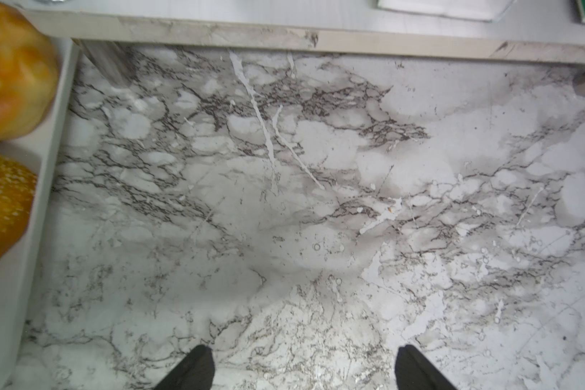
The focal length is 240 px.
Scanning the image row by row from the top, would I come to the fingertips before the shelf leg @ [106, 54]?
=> No
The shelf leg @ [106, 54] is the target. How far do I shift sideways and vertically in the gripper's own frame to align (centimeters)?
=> Left by 13.3 cm, then up by 10.8 cm
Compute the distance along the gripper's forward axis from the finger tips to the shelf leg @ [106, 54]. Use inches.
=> 5.3 in
